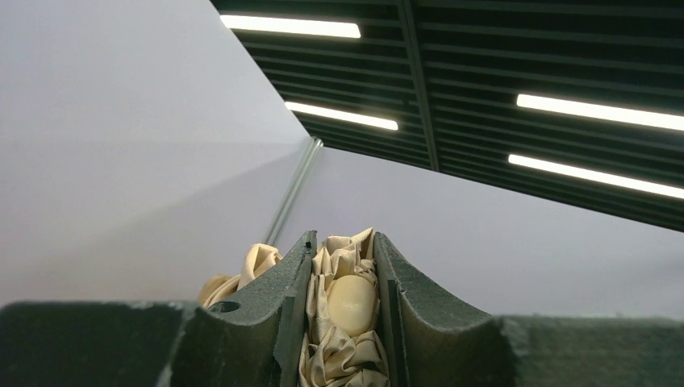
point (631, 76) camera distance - 167.8 centimetres.
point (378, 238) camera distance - 13.6 centimetres.
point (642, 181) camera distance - 239.4 centimetres.
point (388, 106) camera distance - 282.8 centimetres.
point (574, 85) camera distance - 186.9 centimetres.
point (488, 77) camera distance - 210.3 centimetres.
